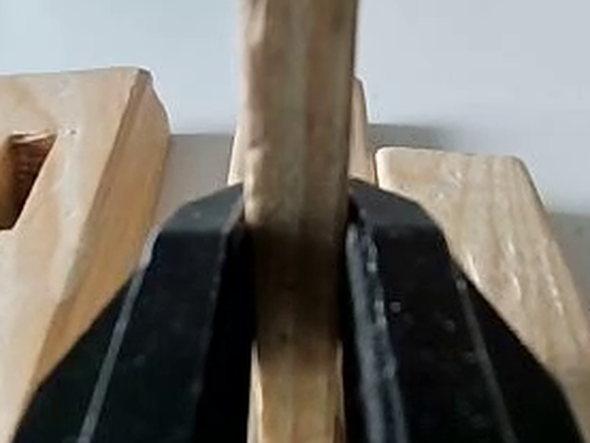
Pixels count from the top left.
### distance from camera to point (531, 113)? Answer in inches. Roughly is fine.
8 inches

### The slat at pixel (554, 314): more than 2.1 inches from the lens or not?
yep

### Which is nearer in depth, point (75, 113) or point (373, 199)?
point (373, 199)

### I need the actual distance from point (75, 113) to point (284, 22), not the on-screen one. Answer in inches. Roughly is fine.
5 inches

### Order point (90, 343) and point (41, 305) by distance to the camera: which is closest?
point (90, 343)

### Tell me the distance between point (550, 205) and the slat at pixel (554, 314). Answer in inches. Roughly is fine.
2 inches

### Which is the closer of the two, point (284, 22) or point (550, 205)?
point (284, 22)

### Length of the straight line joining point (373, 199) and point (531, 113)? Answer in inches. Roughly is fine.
5 inches

